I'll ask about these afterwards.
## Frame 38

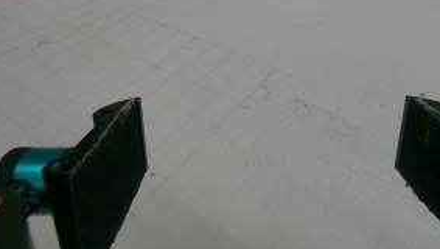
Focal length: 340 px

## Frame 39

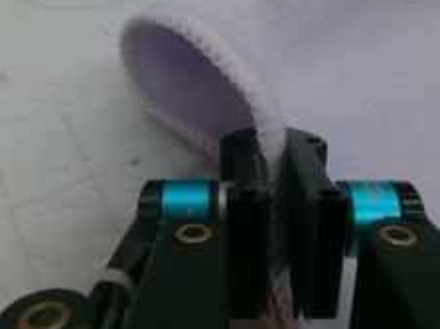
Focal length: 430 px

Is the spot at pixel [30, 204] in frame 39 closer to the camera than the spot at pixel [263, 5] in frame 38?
Yes.
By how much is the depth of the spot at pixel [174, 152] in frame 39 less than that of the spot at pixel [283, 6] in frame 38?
21.1cm.
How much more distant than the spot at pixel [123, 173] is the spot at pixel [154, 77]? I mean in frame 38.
Roughly 15.8cm.
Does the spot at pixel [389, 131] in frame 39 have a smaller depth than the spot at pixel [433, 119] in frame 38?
No.
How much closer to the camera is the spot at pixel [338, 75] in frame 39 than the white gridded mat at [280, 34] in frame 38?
14.6cm.
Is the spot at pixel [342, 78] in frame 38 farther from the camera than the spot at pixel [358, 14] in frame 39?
Yes.
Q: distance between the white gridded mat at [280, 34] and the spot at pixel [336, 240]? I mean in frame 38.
Roughly 17.9cm.
